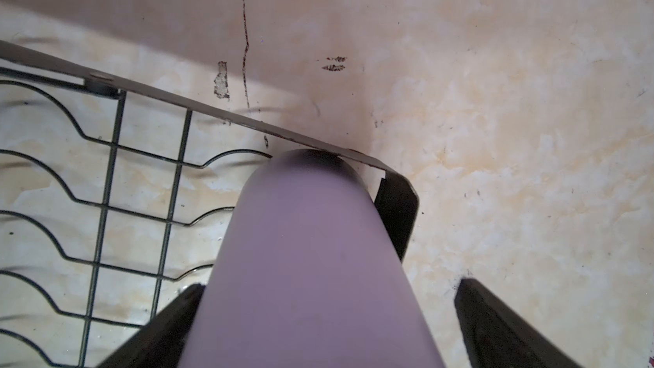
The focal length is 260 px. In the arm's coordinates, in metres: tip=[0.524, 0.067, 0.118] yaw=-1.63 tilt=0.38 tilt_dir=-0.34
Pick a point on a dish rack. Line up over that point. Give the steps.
Dish rack: pixel (20, 79)
Going straight down, the gripper lands at: (317, 216)
Offset right in the image: about -0.170 m
Offset up in the image: about 0.084 m
Image right, in the arm's axes = (cos(yaw), sin(yaw)) = (cos(-1.63), sin(-1.63)) = (-0.059, -0.998)
Image up, in the arm's axes = (-sin(yaw), cos(yaw)) = (0.998, -0.059)
Move = offset right * image right + offset up * image up = -0.170 * (-0.059, -0.998) + 0.084 * (0.998, -0.059) = (0.094, 0.165) m
New position = tip + move = (0.524, 0.067) + (0.094, 0.165) = (0.618, 0.232) m
Distance to move = sqrt(0.094^2 + 0.165^2) = 0.190 m
Lined up to begin with (within 0.02 m)? 0.190 >= 0.02, so no
